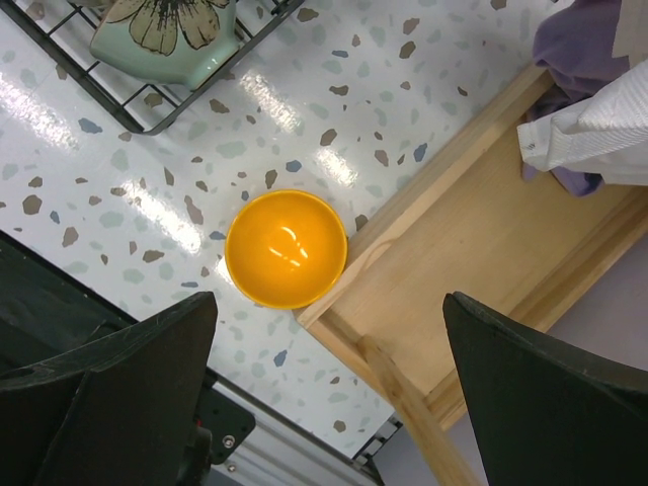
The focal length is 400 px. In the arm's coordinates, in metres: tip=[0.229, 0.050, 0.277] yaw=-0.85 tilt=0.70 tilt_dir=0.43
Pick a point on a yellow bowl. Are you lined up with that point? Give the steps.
Yellow bowl: pixel (287, 238)
Going straight down, the gripper lands at: (271, 215)
Error right in the image ≈ 0.016 m
Error up in the image ≈ -0.024 m
Image right, in the arm's axes = (cos(yaw), sin(yaw)) = (cos(-0.85), sin(-0.85)) = (0.660, -0.751)
Image up, in the arm's axes = (-sin(yaw), cos(yaw)) = (0.751, 0.660)
Move = error right × image right + error up × image up = 0.016 × (0.660, -0.751) + (-0.024) × (0.751, 0.660) = (-0.007, -0.028) m
Goal = tip + move = (0.229, 0.050) + (-0.007, -0.028) = (0.222, 0.022) m
Distance to move = √((-0.007)² + (-0.028)²) = 0.029 m
Lined up (within 0.02 m)? 0.029 ≥ 0.02, so no
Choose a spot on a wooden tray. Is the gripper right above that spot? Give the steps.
Wooden tray: pixel (493, 237)
Going straight down, the gripper lands at: (271, 215)
Error right in the image ≈ 0.262 m
Error up in the image ≈ -0.038 m
Image right, in the arm's axes = (cos(yaw), sin(yaw)) = (cos(-0.85), sin(-0.85)) = (0.660, -0.751)
Image up, in the arm's axes = (-sin(yaw), cos(yaw)) = (0.751, 0.660)
Move = error right × image right + error up × image up = 0.262 × (0.660, -0.751) + (-0.038) × (0.751, 0.660) = (0.144, -0.222) m
Goal = tip + move = (0.229, 0.050) + (0.144, -0.222) = (0.373, -0.172) m
Distance to move = √(0.144² + (-0.222)²) = 0.265 m
Lined up (within 0.02 m)? 0.265 ≥ 0.02, so no
